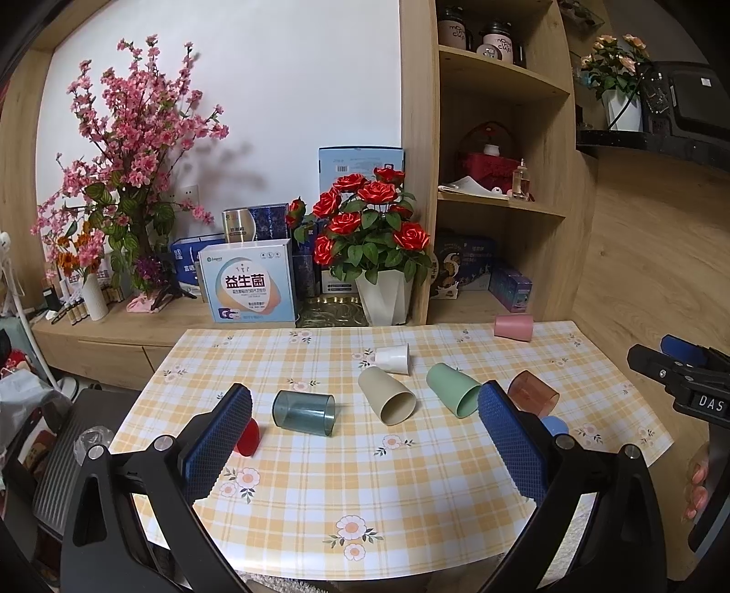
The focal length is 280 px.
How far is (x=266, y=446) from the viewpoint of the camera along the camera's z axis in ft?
1.319

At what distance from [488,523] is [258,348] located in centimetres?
60.5

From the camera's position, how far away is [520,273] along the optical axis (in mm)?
883

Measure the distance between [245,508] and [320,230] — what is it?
0.757m

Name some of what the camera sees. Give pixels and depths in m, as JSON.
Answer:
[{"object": "blue cup", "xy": [555, 425], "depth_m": 0.303}]

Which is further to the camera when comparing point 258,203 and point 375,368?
point 258,203

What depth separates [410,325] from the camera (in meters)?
0.742

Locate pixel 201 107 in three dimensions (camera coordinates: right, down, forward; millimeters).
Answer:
(-608, -737, 733)

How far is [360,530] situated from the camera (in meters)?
0.281

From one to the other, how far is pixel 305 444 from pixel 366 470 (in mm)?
110

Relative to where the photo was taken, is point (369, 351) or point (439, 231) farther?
point (439, 231)

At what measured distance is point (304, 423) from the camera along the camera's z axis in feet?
1.349

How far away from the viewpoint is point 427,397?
514 mm

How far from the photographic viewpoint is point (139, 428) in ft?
1.245

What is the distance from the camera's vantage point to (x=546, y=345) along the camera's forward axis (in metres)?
0.650

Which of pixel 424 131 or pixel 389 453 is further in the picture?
pixel 424 131

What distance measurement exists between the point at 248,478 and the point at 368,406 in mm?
253

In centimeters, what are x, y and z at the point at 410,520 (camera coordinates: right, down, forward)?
(6.4, 29.4, 29.3)
